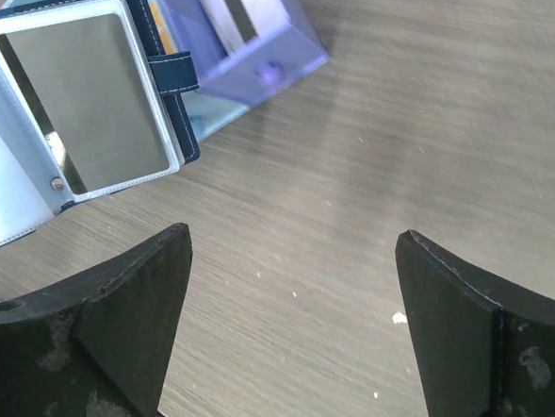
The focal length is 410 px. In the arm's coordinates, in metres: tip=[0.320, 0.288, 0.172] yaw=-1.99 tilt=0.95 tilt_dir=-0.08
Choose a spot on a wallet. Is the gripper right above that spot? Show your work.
Wallet: at (44, 122)
Where the gripper would land: (389, 215)
Error right in the picture ≈ -0.133 m
Error up in the picture ≈ 0.049 m
Picture right, in the arm's axes = (cos(yaw), sin(yaw)) = (cos(-1.99), sin(-1.99)) = (-0.407, -0.913)
Picture up, in the arm's axes = (-sin(yaw), cos(yaw)) = (0.913, -0.407)
Move = error right · picture right + error up · picture up = -0.133 · (-0.407, -0.913) + 0.049 · (0.913, -0.407) = (0.099, 0.101) m
New position = tip + move = (0.320, 0.288) + (0.099, 0.101) = (0.419, 0.389) m
Distance to move = √(0.099² + 0.101²) = 0.141 m
Lined up (within 0.02 m)? 0.141 ≥ 0.02, so no
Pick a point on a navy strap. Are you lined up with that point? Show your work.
Navy strap: at (172, 67)
Where the gripper would land: (389, 215)
Error right in the picture ≈ -0.084 m
Error up in the picture ≈ 0.080 m
Picture right, in the arm's axes = (cos(yaw), sin(yaw)) = (cos(-1.99), sin(-1.99)) = (-0.407, -0.913)
Picture up, in the arm's axes = (-sin(yaw), cos(yaw)) = (0.913, -0.407)
Move = error right · picture right + error up · picture up = -0.084 · (-0.407, -0.913) + 0.080 · (0.913, -0.407) = (0.107, 0.044) m
New position = tip + move = (0.320, 0.288) + (0.107, 0.044) = (0.427, 0.332) m
Distance to move = √(0.107² + 0.044²) = 0.116 m
Lined up (within 0.02 m)? 0.116 ≥ 0.02, so no
